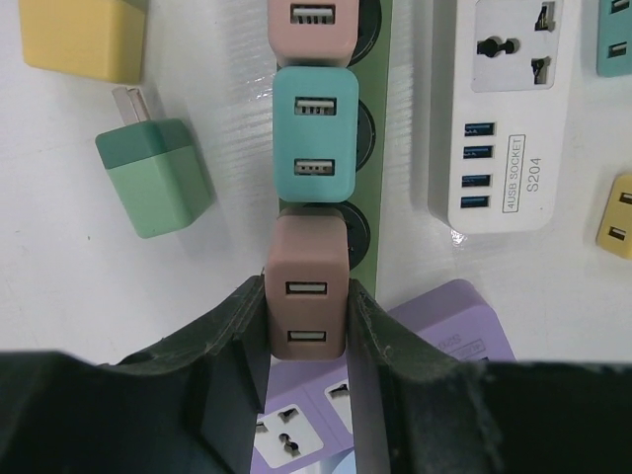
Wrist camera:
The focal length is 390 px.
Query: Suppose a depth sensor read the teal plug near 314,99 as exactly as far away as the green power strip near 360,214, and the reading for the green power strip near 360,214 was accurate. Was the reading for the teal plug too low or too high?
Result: too high
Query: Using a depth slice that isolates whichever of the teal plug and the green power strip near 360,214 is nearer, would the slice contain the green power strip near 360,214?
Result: no
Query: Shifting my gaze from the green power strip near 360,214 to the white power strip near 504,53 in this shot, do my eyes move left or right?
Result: right
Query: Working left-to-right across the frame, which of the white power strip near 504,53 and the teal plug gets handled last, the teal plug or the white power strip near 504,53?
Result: the white power strip
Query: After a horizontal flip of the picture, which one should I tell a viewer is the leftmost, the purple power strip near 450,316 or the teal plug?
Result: the purple power strip
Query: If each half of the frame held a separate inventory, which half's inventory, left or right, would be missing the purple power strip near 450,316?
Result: left
